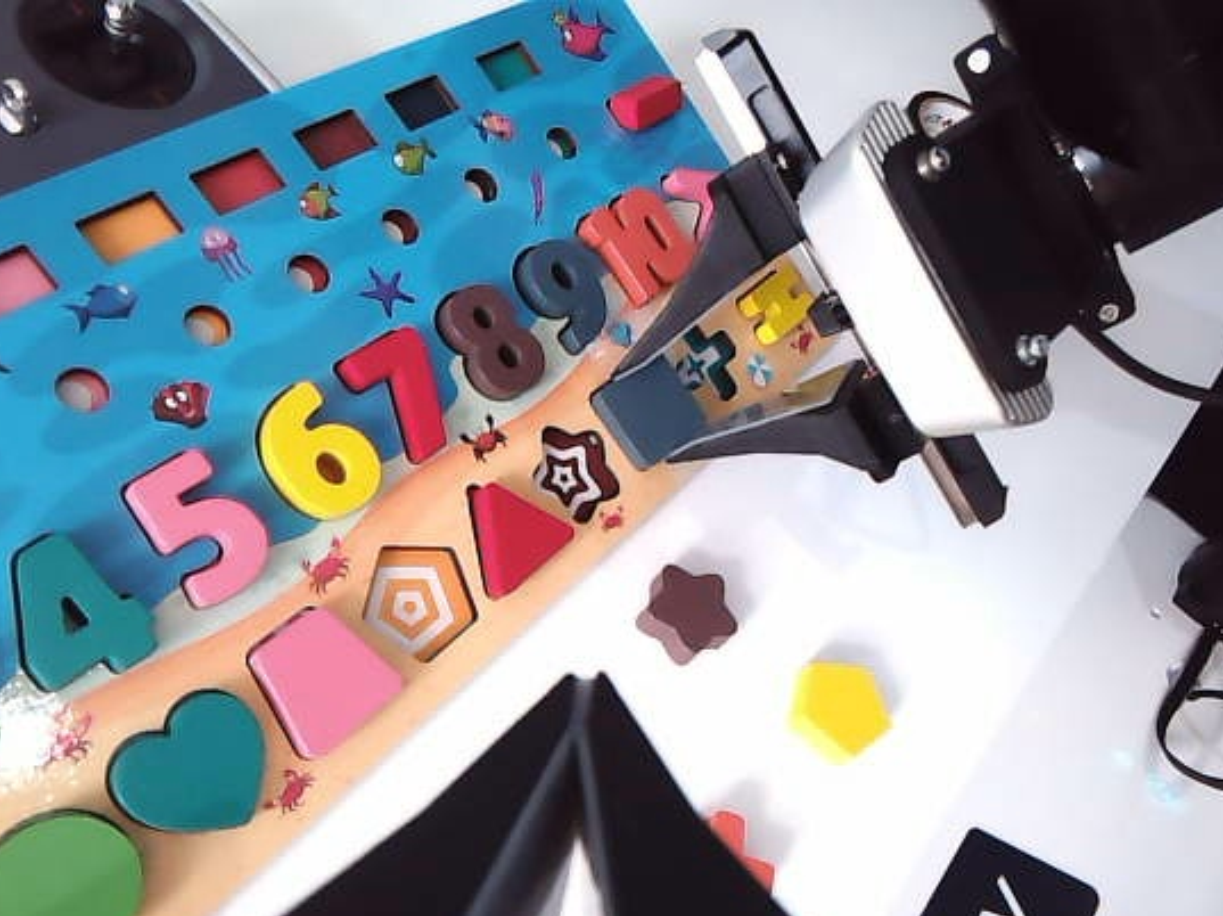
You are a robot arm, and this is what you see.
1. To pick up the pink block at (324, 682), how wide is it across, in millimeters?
Somewhere near 32 mm.
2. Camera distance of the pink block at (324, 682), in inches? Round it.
Maybe 12 in.
